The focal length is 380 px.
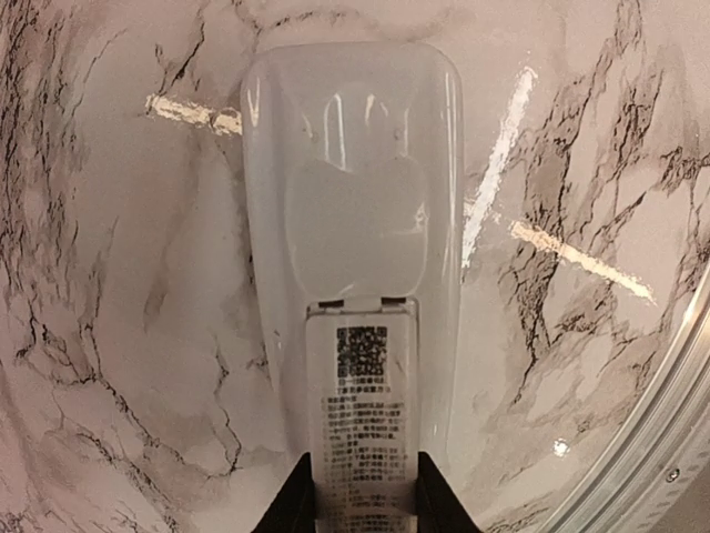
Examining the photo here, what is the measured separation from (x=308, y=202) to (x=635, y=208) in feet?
0.338

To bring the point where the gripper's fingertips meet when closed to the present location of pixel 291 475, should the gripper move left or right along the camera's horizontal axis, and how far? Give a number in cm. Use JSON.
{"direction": "left", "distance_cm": 1.8}

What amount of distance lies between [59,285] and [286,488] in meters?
0.097

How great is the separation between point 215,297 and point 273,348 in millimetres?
24

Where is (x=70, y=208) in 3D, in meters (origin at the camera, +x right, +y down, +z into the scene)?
(-0.089, -0.020, 0.089)

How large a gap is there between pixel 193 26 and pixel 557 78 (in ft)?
0.329

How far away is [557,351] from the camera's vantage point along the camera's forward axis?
113mm

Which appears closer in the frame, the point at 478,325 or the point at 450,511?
the point at 450,511

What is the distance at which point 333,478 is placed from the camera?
7.4 centimetres

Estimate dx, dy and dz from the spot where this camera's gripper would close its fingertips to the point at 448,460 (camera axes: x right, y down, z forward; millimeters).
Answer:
(31, 16, 32)

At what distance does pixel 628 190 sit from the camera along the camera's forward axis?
0.317 ft

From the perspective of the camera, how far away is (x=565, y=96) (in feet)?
0.287

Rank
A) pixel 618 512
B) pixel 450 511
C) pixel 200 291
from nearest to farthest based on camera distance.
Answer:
pixel 450 511 → pixel 200 291 → pixel 618 512

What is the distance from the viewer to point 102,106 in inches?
3.19

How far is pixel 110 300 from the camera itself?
0.324 ft

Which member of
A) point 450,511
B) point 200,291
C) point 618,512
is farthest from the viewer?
point 618,512

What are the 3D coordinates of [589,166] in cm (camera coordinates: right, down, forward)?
(6.8, -3.2, 9.4)

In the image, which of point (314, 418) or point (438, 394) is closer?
point (314, 418)

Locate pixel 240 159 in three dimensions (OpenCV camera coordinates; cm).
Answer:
(-3.1, -2.9, 8.9)

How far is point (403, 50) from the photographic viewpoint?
0.219 ft

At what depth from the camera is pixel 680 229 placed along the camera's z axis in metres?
0.102

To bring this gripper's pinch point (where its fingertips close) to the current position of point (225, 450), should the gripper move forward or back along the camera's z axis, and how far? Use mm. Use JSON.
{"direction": "forward", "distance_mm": 25}

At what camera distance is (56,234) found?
91 millimetres

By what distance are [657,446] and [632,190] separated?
0.458ft

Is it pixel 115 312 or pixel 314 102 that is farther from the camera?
pixel 115 312

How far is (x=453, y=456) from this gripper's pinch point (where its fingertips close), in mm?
47

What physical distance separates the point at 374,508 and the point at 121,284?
93 millimetres
